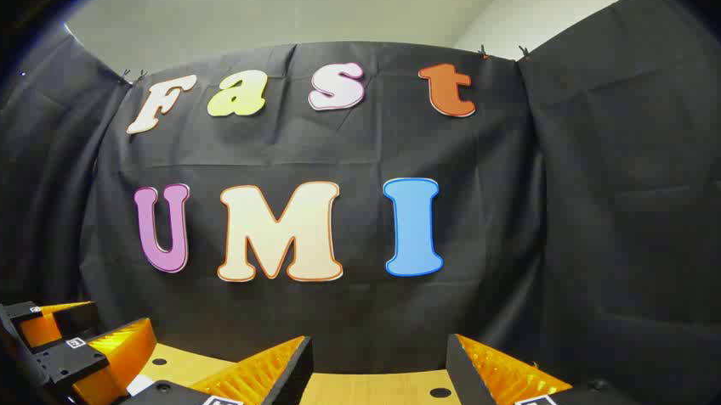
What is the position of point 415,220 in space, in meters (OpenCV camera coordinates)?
(0.159, 0.058, 0.779)

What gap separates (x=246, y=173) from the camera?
77.7cm

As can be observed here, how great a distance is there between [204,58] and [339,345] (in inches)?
54.24

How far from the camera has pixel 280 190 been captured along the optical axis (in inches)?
30.76

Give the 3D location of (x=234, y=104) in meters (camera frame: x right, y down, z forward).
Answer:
(-0.448, -0.397, 0.831)

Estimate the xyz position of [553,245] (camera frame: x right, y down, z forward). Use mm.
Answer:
(652, 154, 745)

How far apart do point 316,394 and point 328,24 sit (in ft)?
8.22

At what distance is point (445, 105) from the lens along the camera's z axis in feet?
2.90

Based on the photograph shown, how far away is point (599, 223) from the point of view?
22.35 inches

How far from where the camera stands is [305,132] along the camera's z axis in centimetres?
83.3

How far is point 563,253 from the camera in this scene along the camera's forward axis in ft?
2.28

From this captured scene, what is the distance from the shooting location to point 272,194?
77.6cm

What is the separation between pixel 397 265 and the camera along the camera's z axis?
0.75m

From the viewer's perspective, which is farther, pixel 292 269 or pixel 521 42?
pixel 521 42

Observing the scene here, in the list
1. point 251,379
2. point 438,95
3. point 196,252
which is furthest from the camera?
point 438,95

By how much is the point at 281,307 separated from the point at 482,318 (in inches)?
24.31

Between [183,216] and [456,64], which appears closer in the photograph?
[183,216]

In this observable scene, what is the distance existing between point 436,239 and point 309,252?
1.221 ft

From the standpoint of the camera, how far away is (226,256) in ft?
2.35

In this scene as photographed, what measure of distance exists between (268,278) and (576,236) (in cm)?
95.7

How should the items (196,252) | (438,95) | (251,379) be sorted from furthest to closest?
(438,95), (196,252), (251,379)

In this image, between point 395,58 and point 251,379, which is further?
point 395,58

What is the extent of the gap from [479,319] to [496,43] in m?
1.68
